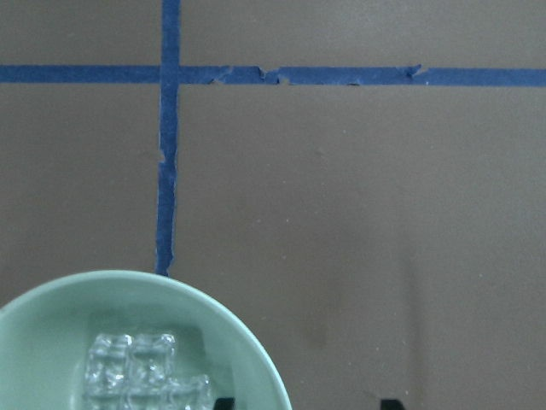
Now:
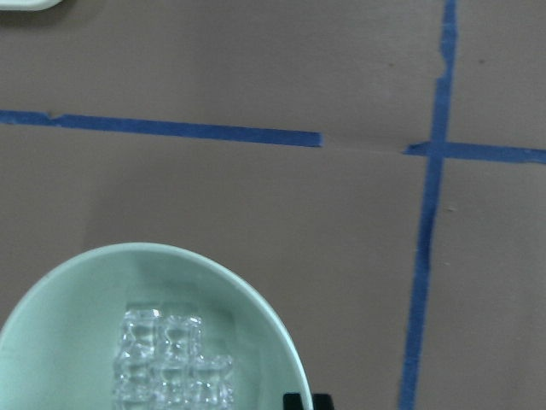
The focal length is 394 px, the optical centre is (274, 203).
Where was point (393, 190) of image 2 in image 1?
out of view
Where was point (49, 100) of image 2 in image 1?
[409, 50]
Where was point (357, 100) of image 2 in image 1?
out of view
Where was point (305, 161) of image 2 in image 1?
out of view
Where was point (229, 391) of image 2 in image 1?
out of view
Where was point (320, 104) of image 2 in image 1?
out of view
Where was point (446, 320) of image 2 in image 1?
out of view
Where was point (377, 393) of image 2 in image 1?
out of view
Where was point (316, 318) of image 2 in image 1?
out of view
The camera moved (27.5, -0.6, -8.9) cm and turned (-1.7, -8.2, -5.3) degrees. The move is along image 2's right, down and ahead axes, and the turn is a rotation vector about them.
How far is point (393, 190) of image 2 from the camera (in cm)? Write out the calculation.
Match in image 1: out of view, so can't triangulate
Estimated depth: about 25.2 cm
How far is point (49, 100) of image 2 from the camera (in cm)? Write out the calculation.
Match in image 1: (409, 50)
Lens distortion: small
With the camera's turn undone = (409, 50) rotated by (1.7, 8.2, 5.3) degrees = (493, 43)
Disparity in x = 493 - 49 = 444 px
Pixels from centre = 493 - 274 = 219 px
Depth = (focal length * move right - pixels from centre * move ahead) / disparity = (394 * 27.5 - 219 * (-8.9)) / 444 = (10835 - (-1949.1)) / 444 = 12784.1 / 444 = 28.8 cm
